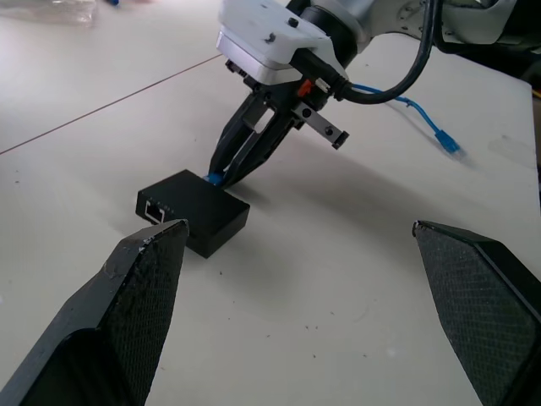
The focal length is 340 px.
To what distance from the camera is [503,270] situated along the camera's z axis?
0.065 m

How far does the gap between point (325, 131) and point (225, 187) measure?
0.085 m

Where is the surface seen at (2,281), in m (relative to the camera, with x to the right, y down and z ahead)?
(-0.146, 0.042, 0.179)

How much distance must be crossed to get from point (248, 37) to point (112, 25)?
34.0 cm

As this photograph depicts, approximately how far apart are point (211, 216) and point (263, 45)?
4.09 inches

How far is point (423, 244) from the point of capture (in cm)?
9.8

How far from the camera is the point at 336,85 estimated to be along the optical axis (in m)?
0.188

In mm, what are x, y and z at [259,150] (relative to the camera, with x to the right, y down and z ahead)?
(-8, -39, 242)

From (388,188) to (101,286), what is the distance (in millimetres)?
275

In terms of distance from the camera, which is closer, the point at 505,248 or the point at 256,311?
the point at 505,248

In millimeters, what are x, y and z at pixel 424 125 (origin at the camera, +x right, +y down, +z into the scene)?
(184, -94, 396)

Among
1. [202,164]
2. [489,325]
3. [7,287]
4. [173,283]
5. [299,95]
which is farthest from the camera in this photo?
[202,164]

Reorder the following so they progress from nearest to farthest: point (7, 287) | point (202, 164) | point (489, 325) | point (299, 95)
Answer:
point (489, 325)
point (7, 287)
point (299, 95)
point (202, 164)

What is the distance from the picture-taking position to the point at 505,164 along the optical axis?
0.373 meters

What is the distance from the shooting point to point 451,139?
1.204ft

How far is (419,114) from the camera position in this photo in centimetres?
41.1

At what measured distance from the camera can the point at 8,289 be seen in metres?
0.177

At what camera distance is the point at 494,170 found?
1.181 ft

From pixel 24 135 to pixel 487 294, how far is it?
1.035 ft

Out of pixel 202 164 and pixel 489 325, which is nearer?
pixel 489 325

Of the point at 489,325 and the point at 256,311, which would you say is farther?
the point at 256,311

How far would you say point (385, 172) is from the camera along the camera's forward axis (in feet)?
1.037
